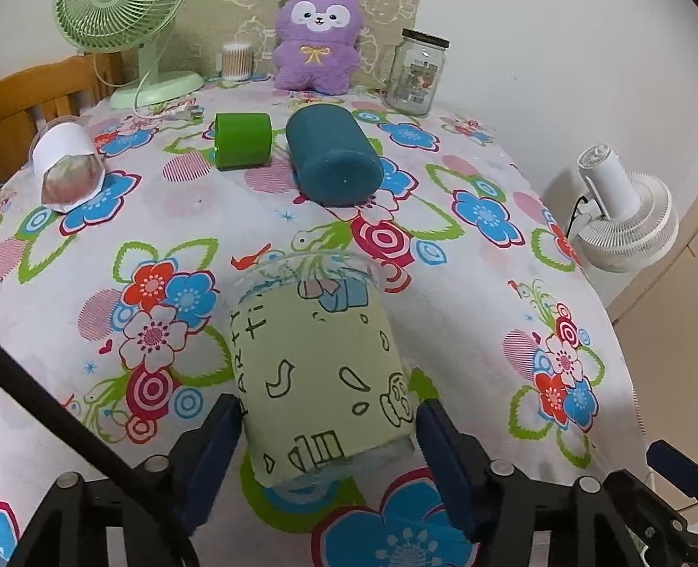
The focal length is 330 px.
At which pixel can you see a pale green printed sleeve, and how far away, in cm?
[317,364], 9.8 cm

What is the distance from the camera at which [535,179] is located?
0.696m

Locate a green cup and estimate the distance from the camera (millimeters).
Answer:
[242, 139], 245 millimeters

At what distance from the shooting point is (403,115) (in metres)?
0.458

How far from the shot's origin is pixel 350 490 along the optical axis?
4.90 inches

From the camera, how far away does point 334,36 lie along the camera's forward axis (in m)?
0.402

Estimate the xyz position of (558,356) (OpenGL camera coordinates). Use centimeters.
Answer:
(15.6, -4.9, -20.1)

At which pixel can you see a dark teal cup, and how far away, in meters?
(333, 157), 0.220 meters

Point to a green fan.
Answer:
(127,3)

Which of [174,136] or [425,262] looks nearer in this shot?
[425,262]

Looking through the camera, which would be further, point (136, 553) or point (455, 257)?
point (455, 257)

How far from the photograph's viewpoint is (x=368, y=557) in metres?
0.104

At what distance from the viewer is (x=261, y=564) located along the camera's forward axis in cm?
9.4

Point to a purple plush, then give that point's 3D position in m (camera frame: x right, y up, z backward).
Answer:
[317, 35], at (-0.039, 0.386, -0.396)

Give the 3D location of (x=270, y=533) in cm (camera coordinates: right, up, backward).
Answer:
(-3.2, -10.5, -10.5)

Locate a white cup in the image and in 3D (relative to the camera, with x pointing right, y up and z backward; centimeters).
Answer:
(66, 168), at (-23.0, 10.5, -18.2)

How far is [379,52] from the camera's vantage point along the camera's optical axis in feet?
1.636

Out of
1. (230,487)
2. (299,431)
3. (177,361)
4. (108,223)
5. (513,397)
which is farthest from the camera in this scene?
(108,223)

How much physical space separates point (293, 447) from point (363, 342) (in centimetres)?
4.0

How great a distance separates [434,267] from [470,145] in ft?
0.998

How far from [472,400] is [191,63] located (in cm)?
69.7

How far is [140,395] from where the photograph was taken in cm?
13.2

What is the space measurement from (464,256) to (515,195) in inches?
6.98
